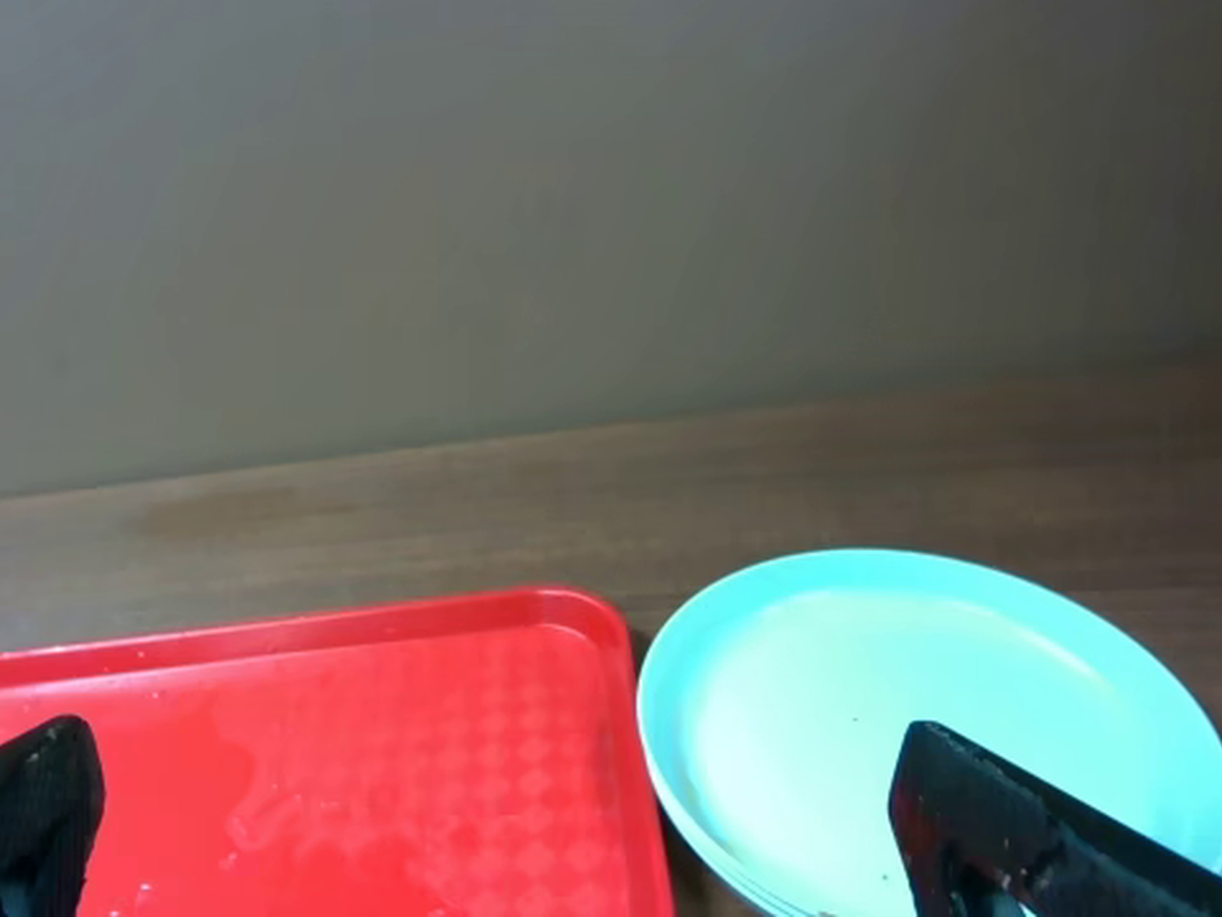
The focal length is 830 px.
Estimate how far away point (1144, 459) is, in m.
0.454
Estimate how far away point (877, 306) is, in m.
0.573
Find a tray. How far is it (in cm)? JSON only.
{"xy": [370, 762], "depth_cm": 35.3}
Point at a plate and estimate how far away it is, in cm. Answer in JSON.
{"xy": [836, 645], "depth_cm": 35.3}
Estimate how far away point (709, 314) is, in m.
0.589
